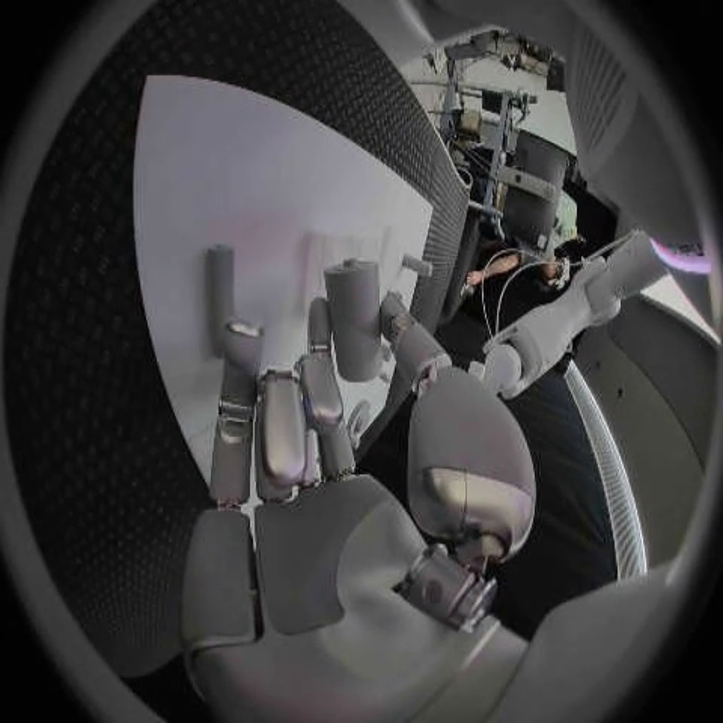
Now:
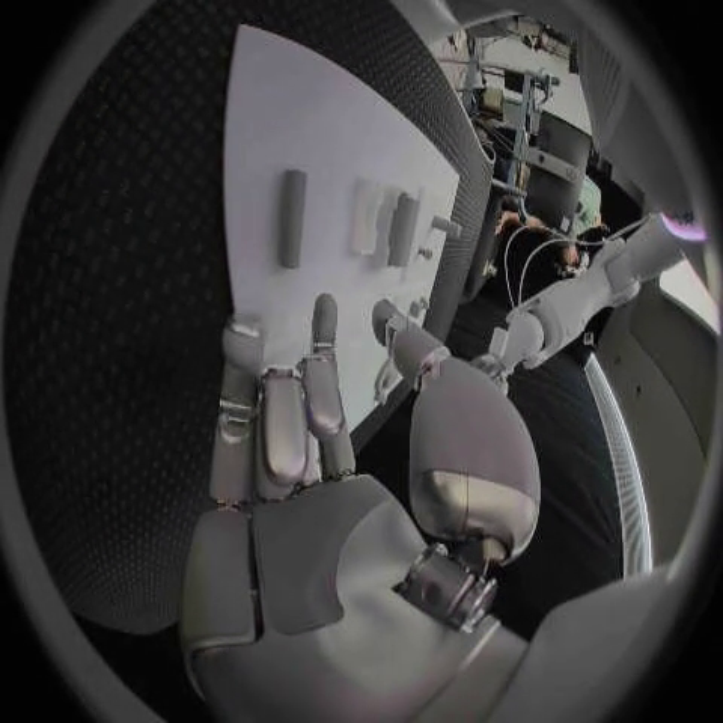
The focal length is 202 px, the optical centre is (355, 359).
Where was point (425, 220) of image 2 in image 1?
[394, 261]
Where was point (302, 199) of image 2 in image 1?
[228, 281]
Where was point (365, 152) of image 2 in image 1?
[315, 200]
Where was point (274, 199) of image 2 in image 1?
[202, 279]
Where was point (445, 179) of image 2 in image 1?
[416, 214]
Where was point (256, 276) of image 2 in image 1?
[191, 365]
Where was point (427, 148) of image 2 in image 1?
[394, 182]
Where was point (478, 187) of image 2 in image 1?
[453, 213]
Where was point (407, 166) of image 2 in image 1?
[370, 206]
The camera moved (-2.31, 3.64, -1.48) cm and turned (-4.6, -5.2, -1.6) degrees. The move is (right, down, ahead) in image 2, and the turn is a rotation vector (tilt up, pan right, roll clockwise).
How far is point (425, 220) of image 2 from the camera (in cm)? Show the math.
In image 1: (394, 261)
Lens distortion: too large to triangulate
Estimated depth ≈ 24.8 cm
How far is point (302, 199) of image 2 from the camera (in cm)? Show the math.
In image 1: (228, 281)
Lens distortion: too large to triangulate
Estimated depth ≈ 10.4 cm
